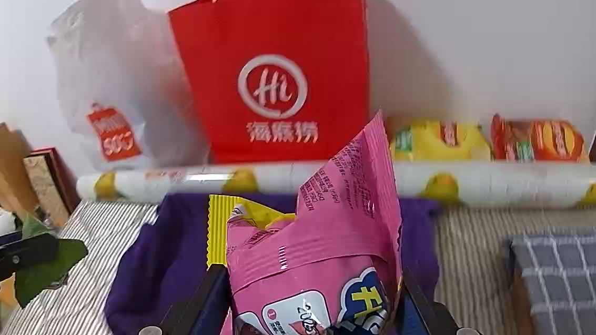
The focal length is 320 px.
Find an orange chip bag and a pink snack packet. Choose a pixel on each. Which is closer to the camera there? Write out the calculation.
Orange chip bag: at (517, 140), depth ≈ 41.4 cm
Pink snack packet: at (313, 280), depth ≈ 8.4 cm
Comparison: 8.4 < 41.4
Closer: pink snack packet
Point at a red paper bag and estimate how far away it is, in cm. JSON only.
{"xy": [275, 57], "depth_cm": 34.3}
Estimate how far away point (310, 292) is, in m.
0.083
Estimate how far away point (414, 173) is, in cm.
36.9
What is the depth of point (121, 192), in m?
0.447
